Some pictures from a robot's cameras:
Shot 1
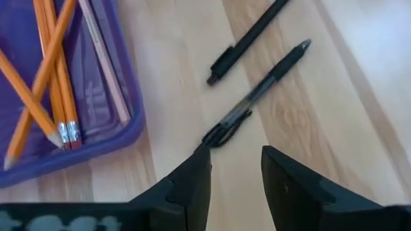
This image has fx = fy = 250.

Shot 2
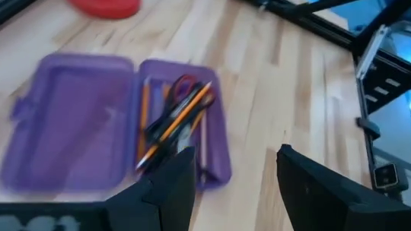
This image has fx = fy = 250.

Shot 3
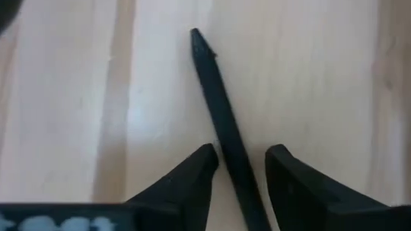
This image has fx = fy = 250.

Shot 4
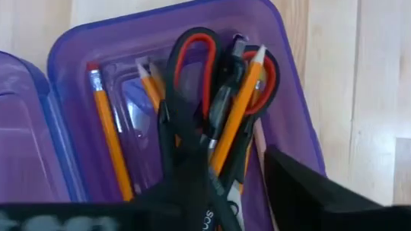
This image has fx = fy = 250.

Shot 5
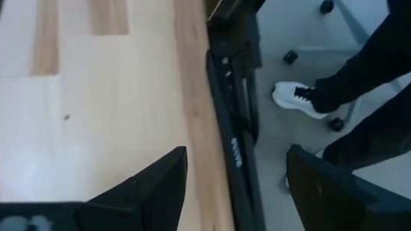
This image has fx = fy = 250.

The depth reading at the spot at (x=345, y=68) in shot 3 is 109 mm.
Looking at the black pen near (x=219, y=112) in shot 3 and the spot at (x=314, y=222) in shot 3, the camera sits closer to the spot at (x=314, y=222) in shot 3.
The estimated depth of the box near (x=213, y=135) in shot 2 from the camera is 411 mm.
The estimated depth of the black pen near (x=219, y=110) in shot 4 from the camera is 143 mm.
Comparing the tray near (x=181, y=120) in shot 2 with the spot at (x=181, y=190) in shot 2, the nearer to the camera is the spot at (x=181, y=190) in shot 2.
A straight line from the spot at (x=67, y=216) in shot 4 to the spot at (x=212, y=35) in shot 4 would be 137 mm long.
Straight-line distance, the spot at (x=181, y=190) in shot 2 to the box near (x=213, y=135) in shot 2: 335 mm.
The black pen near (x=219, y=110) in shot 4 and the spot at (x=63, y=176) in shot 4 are 103 mm apart.
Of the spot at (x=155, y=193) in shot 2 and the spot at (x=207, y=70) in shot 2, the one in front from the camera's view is the spot at (x=155, y=193) in shot 2.
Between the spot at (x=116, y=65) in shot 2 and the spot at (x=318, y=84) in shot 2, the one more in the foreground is the spot at (x=116, y=65) in shot 2.
